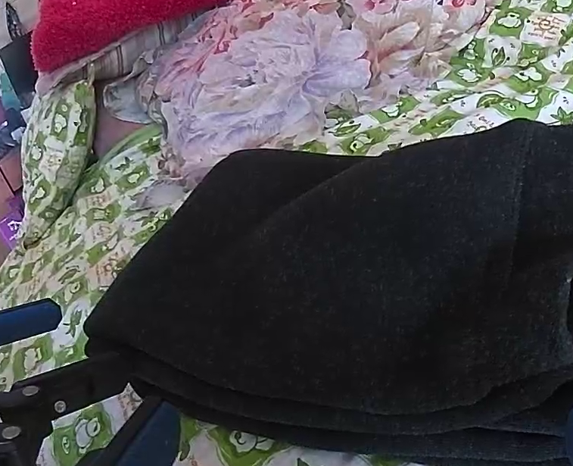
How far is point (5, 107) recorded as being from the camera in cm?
225.7

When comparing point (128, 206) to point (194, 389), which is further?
point (128, 206)

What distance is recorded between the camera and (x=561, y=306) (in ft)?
0.371

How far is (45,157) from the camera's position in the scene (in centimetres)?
53.4

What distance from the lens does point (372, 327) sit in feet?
0.498

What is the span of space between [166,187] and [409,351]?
315mm

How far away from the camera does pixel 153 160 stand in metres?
0.533

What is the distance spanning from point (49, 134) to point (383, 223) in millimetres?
512

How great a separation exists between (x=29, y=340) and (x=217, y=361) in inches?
9.08

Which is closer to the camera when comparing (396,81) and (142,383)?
(142,383)

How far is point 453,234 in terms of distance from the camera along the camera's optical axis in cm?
14.7

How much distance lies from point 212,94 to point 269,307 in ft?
1.051

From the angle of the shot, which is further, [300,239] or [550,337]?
[300,239]

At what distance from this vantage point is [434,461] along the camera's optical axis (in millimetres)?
156

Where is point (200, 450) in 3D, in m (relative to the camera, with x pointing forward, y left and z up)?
(0.204, 0.044, -0.102)

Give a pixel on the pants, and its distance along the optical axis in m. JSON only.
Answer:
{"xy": [393, 289], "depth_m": 0.152}

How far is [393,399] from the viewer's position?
141mm

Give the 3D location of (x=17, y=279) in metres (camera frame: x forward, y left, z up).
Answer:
(0.435, 0.290, -0.042)
